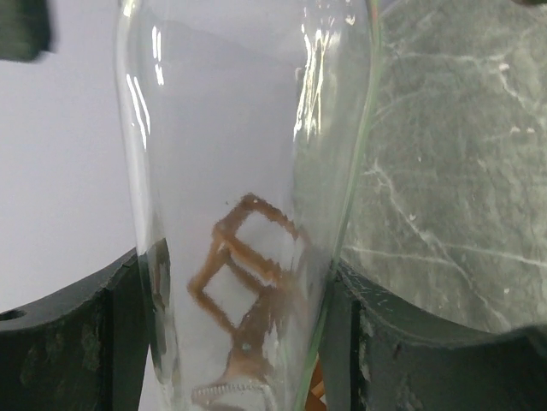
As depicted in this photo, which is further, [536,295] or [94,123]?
[94,123]

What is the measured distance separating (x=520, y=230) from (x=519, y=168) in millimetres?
64

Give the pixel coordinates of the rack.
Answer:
(247, 274)

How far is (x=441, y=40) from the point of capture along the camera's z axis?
498mm

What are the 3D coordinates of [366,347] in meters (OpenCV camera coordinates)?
(0.022, 0.033, 0.088)

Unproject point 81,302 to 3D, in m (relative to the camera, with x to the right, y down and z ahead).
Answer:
(-0.045, 0.023, 0.083)

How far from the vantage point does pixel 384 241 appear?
1.695 feet

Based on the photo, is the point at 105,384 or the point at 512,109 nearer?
the point at 105,384

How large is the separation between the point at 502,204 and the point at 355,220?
0.707ft

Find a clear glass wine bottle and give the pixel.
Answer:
(251, 171)

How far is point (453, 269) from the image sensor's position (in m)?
0.421

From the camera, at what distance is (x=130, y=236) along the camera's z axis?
554mm

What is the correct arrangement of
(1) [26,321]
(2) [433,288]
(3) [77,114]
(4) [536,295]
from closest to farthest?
(1) [26,321]
(4) [536,295]
(2) [433,288]
(3) [77,114]

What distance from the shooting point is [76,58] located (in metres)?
0.571

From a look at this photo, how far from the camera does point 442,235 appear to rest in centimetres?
44.2

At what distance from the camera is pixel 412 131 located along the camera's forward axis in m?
0.511

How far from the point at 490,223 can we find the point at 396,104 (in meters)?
0.228

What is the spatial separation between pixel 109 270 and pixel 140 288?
0.48 inches

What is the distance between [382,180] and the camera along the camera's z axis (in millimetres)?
541
